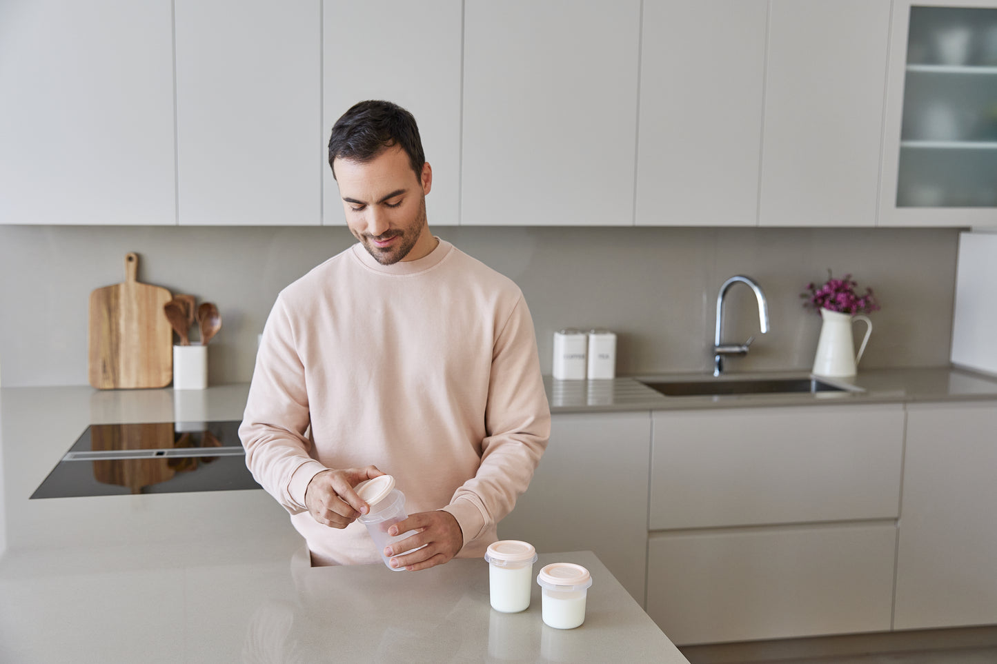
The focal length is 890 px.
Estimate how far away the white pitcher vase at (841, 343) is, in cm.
321.9
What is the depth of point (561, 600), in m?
1.22
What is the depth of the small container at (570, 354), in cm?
310.7
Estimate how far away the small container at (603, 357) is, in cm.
313.1
